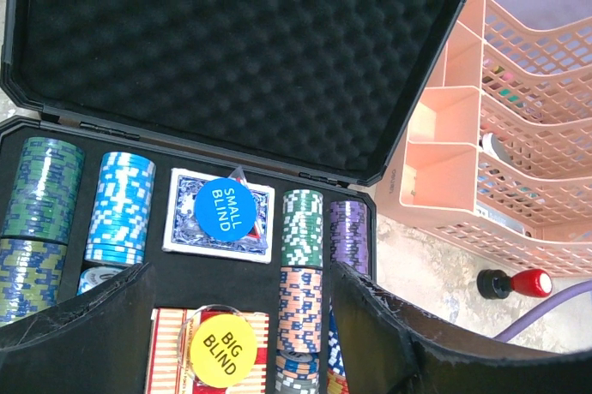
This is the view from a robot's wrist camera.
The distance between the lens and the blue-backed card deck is 28.0 cm.
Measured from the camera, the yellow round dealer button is 25.9 cm away.
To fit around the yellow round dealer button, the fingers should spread 4.8 cm.
